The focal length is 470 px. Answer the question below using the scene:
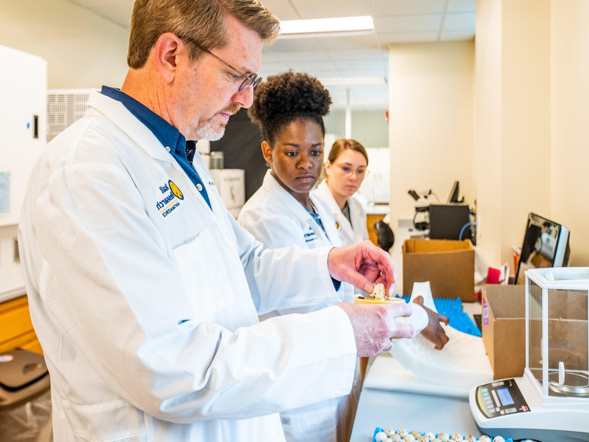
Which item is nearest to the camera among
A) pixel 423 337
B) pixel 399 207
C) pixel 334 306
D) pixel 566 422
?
pixel 334 306

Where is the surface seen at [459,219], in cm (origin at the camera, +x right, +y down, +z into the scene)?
(117, -1, 340)

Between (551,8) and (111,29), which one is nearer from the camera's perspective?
(551,8)

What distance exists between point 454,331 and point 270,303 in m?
0.63

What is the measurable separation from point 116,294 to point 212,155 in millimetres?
3569

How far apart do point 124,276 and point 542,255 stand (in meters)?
1.38

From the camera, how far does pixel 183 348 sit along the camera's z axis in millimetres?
655

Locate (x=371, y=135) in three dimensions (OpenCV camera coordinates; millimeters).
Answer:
(1826, -2034, 11354)

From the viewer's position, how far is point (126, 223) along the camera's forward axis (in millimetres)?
665

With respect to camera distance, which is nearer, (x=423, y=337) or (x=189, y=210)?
(x=189, y=210)

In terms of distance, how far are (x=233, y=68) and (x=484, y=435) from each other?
0.94 metres

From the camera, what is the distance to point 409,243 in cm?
268

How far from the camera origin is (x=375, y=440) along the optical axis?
40.7 inches

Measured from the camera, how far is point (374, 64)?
20.0ft

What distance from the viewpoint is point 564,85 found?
1888mm

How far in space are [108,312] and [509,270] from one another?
84.0 inches

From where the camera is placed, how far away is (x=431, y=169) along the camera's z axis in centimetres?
502

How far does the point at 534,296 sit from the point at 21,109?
7.72ft

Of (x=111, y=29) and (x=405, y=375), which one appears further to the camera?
(x=111, y=29)

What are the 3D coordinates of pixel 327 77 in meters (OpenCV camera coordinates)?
(0.48, -2.10, 6.96)

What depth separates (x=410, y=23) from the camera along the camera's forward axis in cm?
428

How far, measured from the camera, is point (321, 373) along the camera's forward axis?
733mm

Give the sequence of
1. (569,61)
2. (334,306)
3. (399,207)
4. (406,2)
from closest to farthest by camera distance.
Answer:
(334,306), (569,61), (406,2), (399,207)
